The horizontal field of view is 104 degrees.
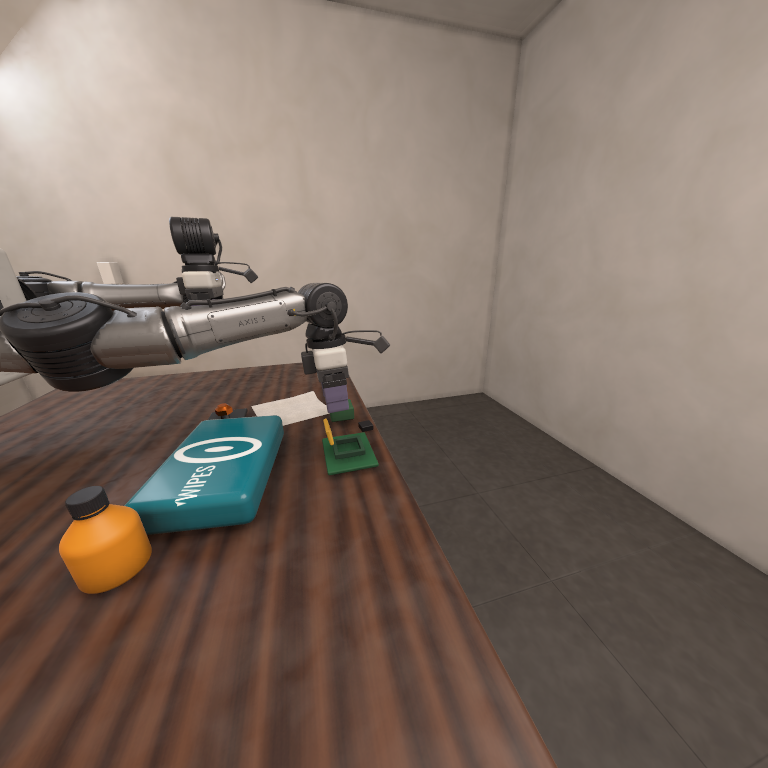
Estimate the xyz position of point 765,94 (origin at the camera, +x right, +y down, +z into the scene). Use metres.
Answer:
(1.298, -0.985, 1.020)

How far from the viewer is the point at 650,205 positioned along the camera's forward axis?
1377 millimetres

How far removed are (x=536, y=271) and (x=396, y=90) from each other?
145.3 cm

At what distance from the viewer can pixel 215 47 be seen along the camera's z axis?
1.600 metres

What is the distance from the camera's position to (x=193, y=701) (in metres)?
0.275

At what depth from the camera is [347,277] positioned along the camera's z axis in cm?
217.7

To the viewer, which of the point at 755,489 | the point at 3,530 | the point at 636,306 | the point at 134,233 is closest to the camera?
the point at 3,530

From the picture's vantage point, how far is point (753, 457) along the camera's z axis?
114.4 centimetres

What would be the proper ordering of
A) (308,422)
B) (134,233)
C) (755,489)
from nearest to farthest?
(308,422) < (755,489) < (134,233)

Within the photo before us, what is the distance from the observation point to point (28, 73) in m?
1.458

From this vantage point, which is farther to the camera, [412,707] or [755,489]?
[755,489]

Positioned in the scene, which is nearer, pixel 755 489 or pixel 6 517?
pixel 6 517

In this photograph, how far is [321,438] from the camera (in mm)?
703

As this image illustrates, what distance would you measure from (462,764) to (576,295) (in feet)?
6.791

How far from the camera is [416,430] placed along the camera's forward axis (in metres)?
2.203

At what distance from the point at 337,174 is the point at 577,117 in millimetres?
1409

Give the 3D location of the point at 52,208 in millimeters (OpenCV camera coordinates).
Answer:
(-1813, -960, 1640)

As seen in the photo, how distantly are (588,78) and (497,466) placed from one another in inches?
84.81

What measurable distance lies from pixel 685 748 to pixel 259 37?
324.8 centimetres

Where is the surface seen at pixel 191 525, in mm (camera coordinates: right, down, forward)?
(-285, 210, 444)

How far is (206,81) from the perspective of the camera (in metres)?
1.635

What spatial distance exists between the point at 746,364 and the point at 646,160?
99.4 cm

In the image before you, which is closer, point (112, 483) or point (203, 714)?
point (203, 714)
